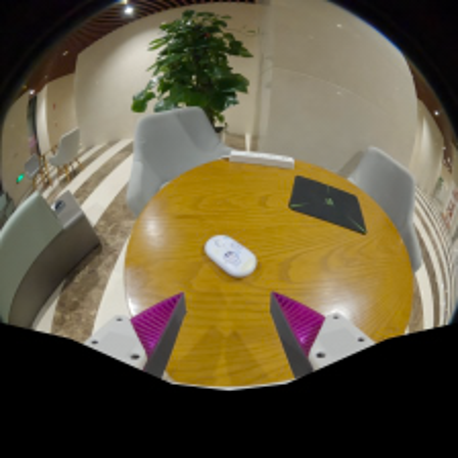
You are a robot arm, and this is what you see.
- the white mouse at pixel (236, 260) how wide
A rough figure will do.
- 5 cm, roughly.
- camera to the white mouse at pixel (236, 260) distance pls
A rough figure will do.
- The depth is 30 cm.
